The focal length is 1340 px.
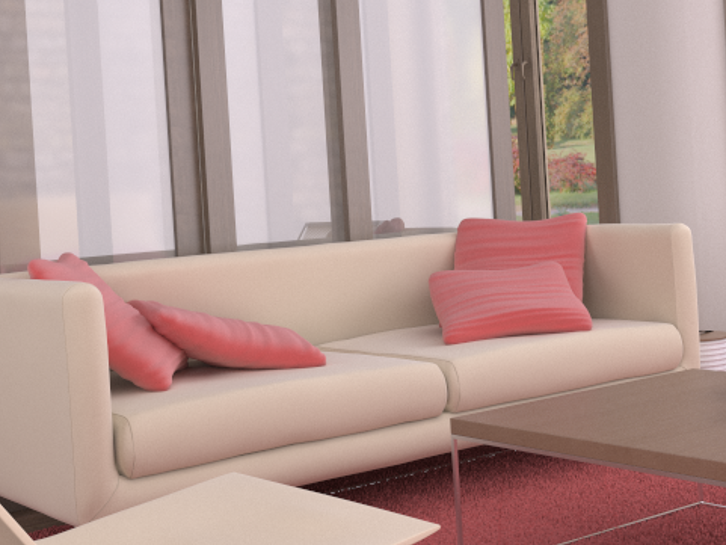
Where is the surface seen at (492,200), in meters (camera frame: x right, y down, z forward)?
(0.52, -0.29, 5.30)

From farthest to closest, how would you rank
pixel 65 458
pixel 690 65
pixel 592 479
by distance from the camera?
pixel 690 65 → pixel 592 479 → pixel 65 458

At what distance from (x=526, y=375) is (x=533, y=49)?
3.61 meters

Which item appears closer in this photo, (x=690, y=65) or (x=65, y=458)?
(x=65, y=458)

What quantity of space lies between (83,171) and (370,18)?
4.00 ft

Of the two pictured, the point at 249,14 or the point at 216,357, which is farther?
the point at 249,14

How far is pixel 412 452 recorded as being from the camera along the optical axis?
3.80m

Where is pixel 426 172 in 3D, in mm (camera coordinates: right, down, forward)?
(243, -382, 5113)

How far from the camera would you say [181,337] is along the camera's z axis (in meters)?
3.76

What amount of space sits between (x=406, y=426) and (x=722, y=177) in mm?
2712

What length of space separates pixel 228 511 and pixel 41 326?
3.34 ft

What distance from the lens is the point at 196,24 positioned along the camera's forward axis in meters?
4.60

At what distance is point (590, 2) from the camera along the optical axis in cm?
634

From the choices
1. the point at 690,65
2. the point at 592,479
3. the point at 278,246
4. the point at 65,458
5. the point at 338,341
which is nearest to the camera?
the point at 65,458

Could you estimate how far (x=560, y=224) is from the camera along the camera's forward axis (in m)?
4.75

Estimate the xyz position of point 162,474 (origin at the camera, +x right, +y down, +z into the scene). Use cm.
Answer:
(-49, 49, 339)

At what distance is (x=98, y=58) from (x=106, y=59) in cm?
3

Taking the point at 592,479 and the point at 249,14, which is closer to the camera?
the point at 592,479

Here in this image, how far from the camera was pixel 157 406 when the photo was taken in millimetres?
3395

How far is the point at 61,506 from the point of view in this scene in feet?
11.0

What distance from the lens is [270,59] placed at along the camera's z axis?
15.7ft

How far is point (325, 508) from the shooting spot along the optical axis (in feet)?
7.93

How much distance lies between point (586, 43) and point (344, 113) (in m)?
2.44
